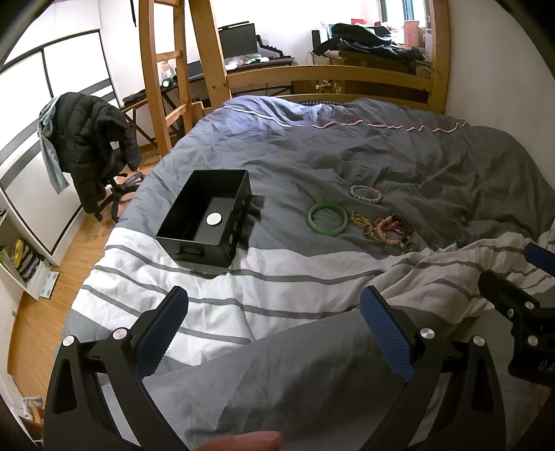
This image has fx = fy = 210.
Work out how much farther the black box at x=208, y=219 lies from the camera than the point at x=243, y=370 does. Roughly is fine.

24cm

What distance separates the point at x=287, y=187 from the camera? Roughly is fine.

44cm

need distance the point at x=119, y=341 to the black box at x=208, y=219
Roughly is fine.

36cm

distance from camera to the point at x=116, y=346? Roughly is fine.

5cm

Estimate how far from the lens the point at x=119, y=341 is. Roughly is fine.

6cm

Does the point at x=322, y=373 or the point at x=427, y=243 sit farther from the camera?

the point at x=427, y=243

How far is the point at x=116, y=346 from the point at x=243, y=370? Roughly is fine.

15cm

